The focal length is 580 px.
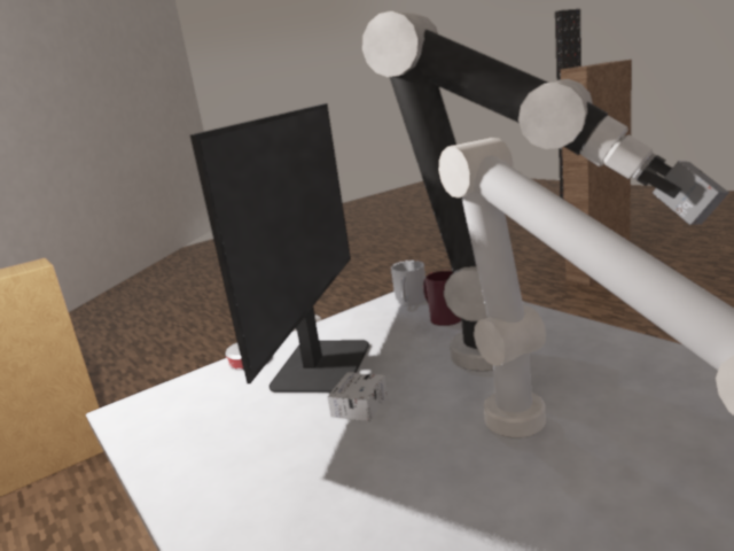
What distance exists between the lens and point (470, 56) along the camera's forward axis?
96.5 centimetres

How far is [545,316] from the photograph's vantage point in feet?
4.285

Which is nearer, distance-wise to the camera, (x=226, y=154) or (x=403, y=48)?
(x=226, y=154)

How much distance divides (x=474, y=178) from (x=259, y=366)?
0.445 m

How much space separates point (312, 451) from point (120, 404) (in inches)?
18.94

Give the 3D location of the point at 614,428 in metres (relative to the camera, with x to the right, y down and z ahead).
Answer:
(0.381, 0.236, 0.889)

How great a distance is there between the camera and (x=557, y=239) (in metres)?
0.699

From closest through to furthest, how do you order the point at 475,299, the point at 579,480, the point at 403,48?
the point at 579,480, the point at 403,48, the point at 475,299

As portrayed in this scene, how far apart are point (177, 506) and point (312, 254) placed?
53.7 centimetres

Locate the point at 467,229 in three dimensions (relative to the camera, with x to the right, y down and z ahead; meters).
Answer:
(0.184, -0.085, 1.057)

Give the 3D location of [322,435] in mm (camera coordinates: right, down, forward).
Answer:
(-75, 271, 978)

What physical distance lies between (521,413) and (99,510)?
1721 mm

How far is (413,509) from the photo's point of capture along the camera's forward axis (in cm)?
78.3

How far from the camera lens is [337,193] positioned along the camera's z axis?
4.514ft

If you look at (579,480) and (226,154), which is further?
(226,154)

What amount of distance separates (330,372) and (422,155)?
466 millimetres

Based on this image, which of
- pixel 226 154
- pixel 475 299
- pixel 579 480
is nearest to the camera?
pixel 579 480

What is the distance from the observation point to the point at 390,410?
1.024 m

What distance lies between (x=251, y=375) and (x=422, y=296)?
0.671m

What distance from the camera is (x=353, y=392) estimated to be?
40.05 inches

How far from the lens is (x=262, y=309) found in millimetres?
945

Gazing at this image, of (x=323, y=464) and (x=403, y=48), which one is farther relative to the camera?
(x=403, y=48)

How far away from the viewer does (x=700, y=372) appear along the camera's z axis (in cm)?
100.4
